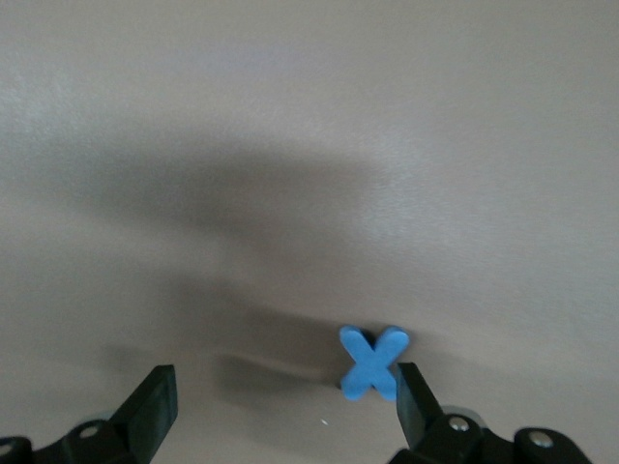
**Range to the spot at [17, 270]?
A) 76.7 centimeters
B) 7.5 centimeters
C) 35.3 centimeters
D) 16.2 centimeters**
D

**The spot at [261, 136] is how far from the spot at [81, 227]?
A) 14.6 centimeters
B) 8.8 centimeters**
B

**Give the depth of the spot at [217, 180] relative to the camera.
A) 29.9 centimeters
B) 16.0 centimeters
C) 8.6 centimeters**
B

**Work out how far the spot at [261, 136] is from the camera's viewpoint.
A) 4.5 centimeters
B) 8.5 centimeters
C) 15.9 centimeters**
C

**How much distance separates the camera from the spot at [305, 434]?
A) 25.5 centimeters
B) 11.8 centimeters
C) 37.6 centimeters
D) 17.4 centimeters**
D

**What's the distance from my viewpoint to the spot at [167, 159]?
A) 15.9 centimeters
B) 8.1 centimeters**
A

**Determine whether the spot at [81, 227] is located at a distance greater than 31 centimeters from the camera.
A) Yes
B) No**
B

